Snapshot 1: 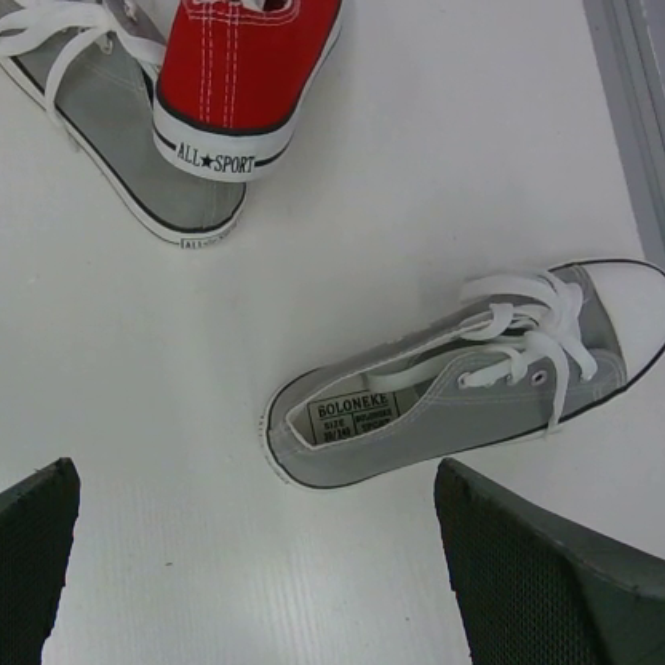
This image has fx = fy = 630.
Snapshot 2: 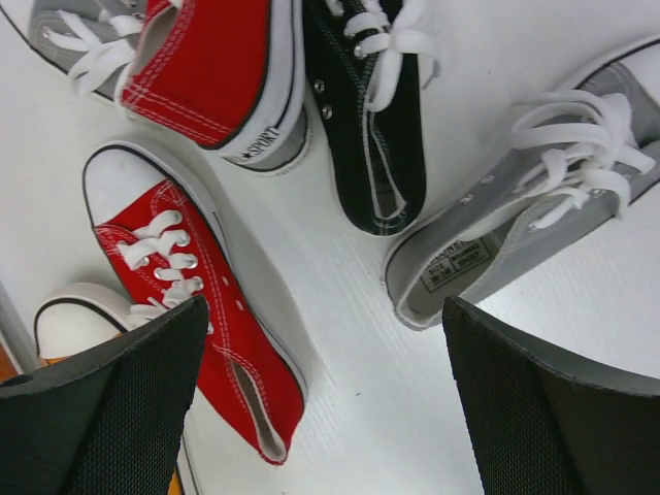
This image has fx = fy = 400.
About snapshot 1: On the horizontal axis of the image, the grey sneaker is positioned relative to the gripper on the right.
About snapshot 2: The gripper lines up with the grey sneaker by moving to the left.
